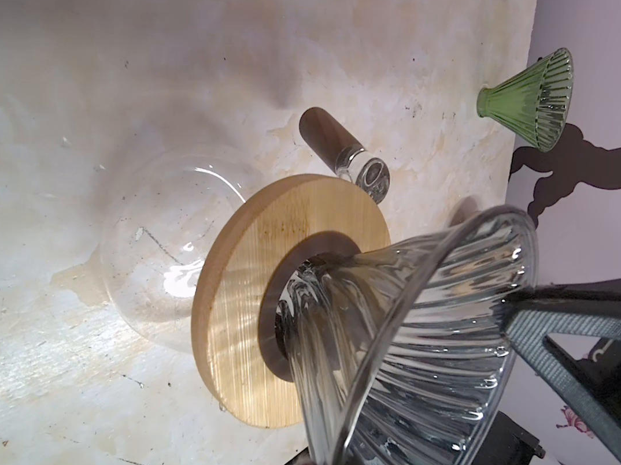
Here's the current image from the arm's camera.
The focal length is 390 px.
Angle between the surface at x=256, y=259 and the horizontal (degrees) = 8
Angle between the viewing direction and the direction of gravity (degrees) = 45
